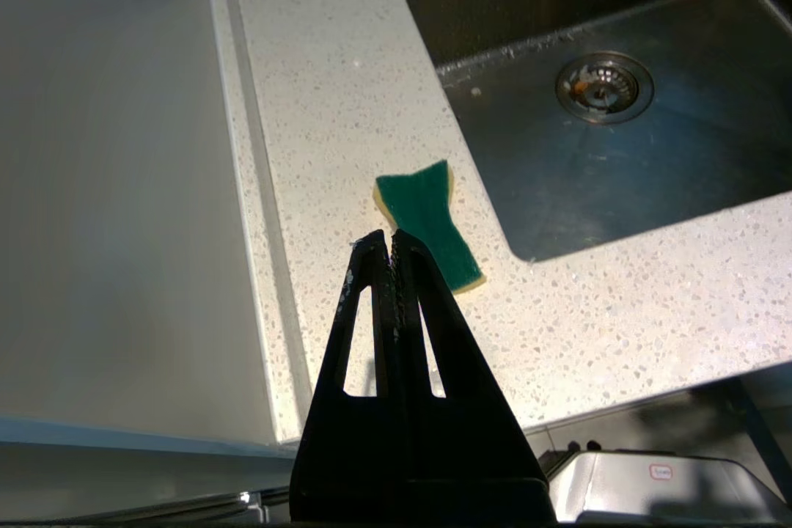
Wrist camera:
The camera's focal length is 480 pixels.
**If the drain at column 603, row 81 is dragged toward the sponge at column 411, row 195, which side of the drain at column 603, row 81 leads, right or left?
a) left b) right**
a

**Cropping in from just one edge, from which edge, top or bottom, would the sponge at column 411, row 195 survive longer than the drain at column 603, row 81?
a) bottom b) top**
b

**If the camera were pointing due south, would the sponge at column 411, row 195 be west or east of the drain at column 603, row 81?
a) east b) west**
a

**Zoomed in at the bottom of this image and scrolling up, which of the sponge at column 411, row 195 or the drain at column 603, row 81 comes into view first?
a) the drain b) the sponge**
b

